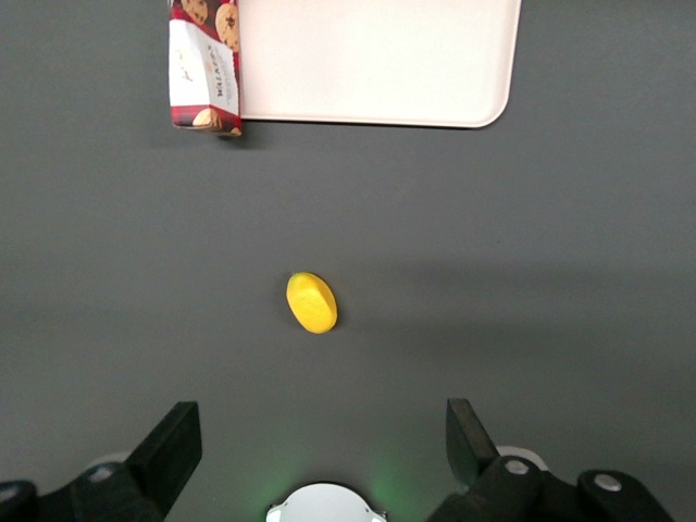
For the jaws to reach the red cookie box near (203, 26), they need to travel 14.0 centimeters to the left, 25.4 centimeters up and 32.1 centimeters forward.
